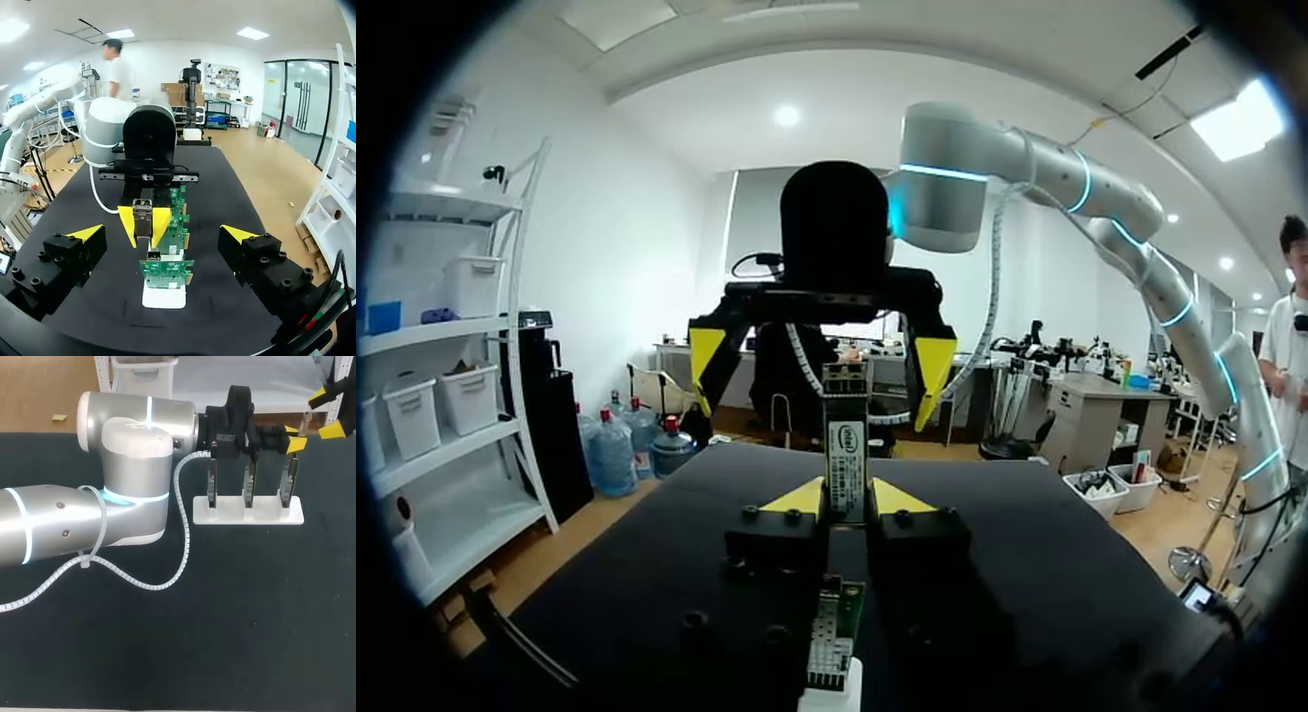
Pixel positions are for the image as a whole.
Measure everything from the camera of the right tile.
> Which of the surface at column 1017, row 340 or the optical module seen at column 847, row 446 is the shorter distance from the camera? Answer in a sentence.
Between the surface at column 1017, row 340 and the optical module seen at column 847, row 446, the one that comes first in depth is the optical module seen at column 847, row 446.
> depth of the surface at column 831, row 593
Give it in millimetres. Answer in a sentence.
The surface at column 831, row 593 has a depth from the camera of 102 mm.
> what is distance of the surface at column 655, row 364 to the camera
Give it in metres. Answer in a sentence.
Along the camera's viewing axis, the surface at column 655, row 364 is 2.426 m out.
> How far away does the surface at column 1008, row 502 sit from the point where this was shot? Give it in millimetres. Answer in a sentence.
The camera sees the surface at column 1008, row 502 at a depth of 410 mm.
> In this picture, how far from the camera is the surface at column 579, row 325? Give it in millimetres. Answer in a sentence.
The distance between the lens and the surface at column 579, row 325 is 1501 mm.
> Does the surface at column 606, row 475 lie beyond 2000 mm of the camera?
no
